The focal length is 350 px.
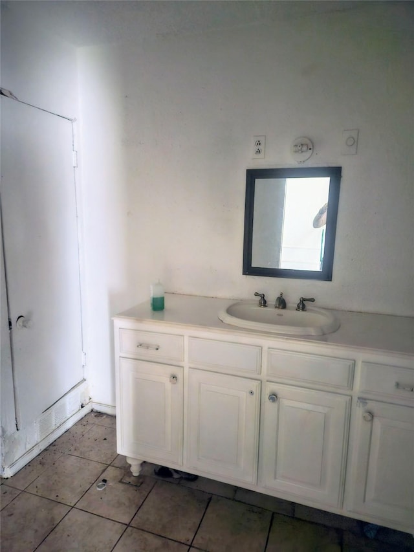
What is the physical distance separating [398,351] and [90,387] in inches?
77.1

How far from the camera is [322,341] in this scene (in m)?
1.40

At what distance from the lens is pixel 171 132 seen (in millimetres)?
2002

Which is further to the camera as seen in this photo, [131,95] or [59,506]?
[131,95]

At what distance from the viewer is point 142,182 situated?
210cm

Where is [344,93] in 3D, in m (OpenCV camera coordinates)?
(0.67, -0.89, 1.69)

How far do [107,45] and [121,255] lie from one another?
1.24 metres

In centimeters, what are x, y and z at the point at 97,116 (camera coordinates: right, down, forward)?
(-67, -98, 212)

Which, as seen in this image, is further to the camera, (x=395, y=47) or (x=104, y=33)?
(x=104, y=33)

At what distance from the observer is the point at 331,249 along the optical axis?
179cm

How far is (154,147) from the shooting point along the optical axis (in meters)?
2.04

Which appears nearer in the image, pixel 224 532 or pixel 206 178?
pixel 224 532

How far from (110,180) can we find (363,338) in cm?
168

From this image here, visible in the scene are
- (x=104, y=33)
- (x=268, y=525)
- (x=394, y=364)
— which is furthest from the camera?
(x=104, y=33)

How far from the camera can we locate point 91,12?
171 cm

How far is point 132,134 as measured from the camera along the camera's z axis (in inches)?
81.7

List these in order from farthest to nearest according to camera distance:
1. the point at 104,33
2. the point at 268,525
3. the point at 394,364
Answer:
the point at 104,33
the point at 268,525
the point at 394,364

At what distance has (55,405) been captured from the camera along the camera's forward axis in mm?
2111

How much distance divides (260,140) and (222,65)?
46cm

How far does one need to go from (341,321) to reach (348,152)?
0.83 m

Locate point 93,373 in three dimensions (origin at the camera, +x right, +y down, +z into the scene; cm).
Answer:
(-79, 67, 239)

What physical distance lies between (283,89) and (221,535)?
2.13 meters

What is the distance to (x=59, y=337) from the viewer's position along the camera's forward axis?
2.12 m
